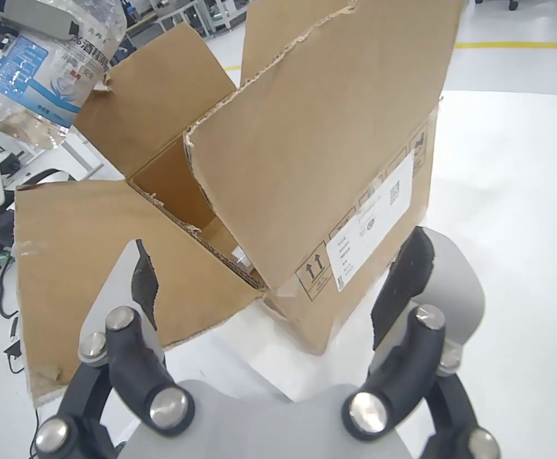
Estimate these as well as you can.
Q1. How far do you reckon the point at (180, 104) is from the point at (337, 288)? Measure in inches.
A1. About 13.6in.

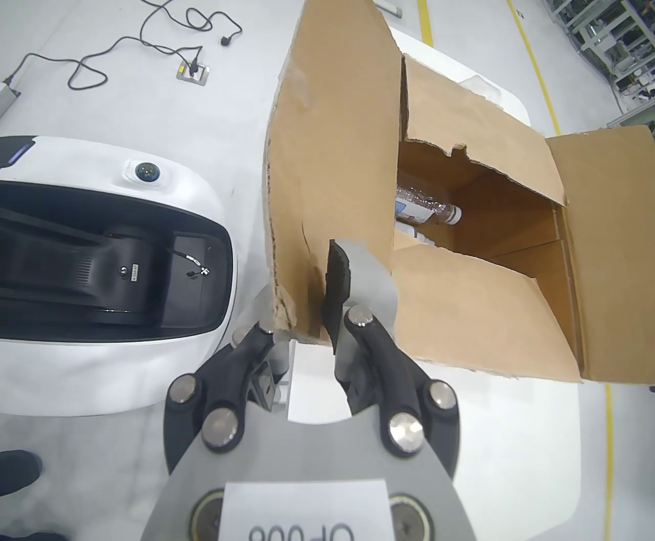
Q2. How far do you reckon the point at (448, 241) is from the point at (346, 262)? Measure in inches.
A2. About 14.6in.

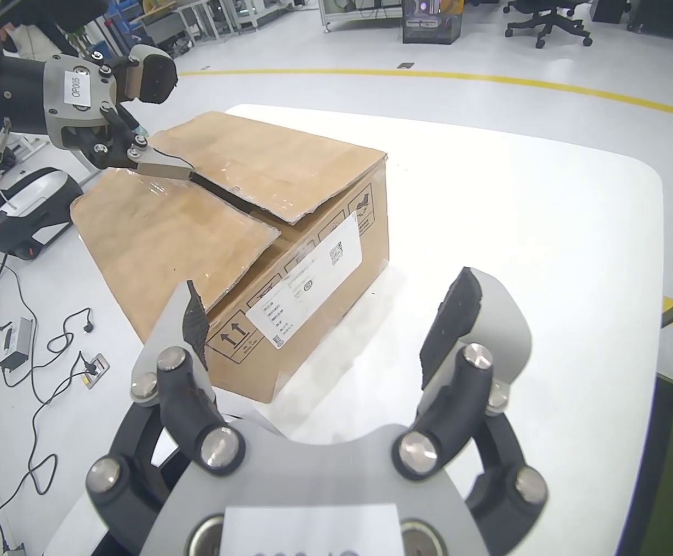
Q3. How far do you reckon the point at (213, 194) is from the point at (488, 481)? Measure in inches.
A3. About 10.1in.

